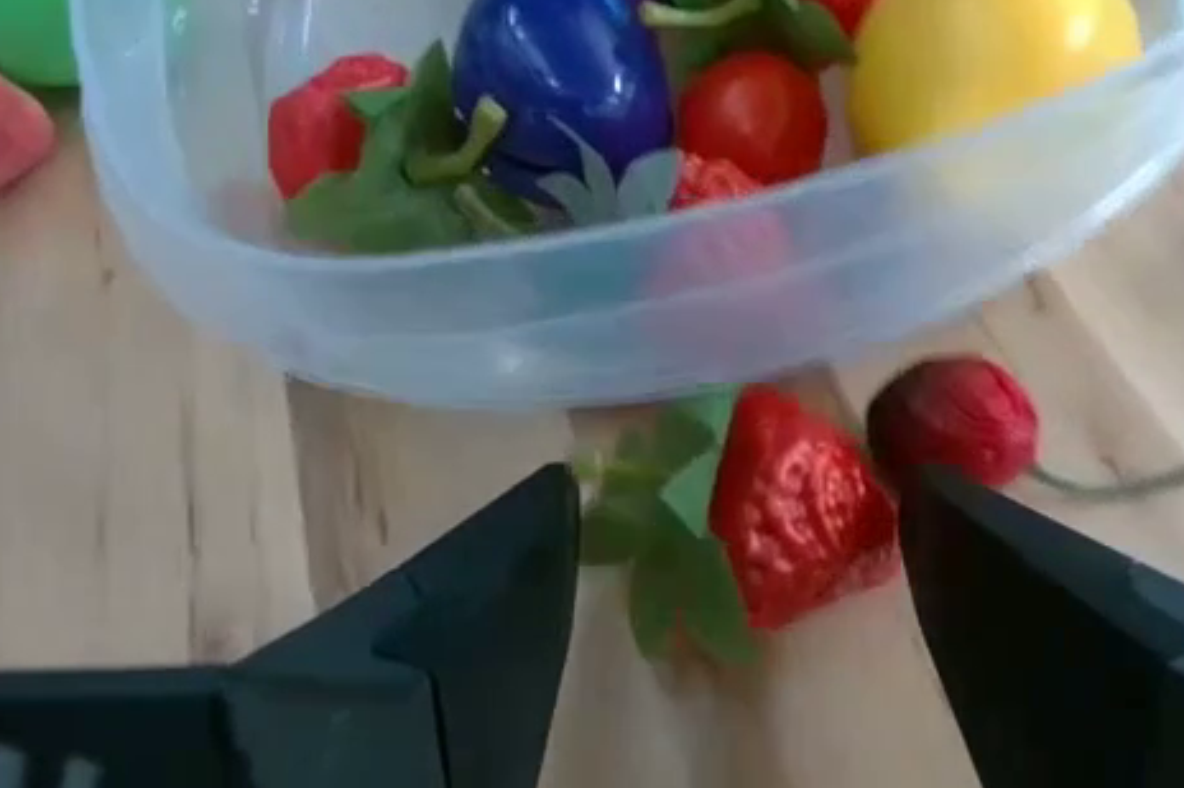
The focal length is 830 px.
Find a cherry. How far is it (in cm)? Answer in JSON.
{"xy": [958, 424], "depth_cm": 11.4}
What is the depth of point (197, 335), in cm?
14.9
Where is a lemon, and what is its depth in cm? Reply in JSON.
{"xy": [978, 21], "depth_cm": 11.4}
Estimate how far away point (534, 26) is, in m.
0.125
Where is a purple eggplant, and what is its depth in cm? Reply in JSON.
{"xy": [555, 34], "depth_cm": 12.4}
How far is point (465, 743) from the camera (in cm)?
6.5
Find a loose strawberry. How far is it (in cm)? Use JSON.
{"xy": [784, 518], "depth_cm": 10.8}
